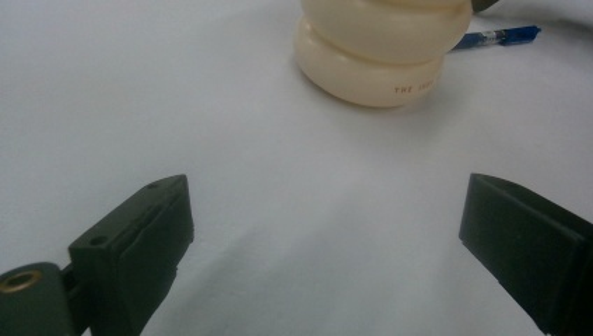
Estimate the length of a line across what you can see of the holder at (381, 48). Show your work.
True span ≈ 8.9 cm
Edge pixels: (295, 53), (445, 53)
Span in pixels = 445 − 295 = 150 px
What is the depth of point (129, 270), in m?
0.060
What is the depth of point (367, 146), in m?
0.179
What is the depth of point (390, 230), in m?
0.146
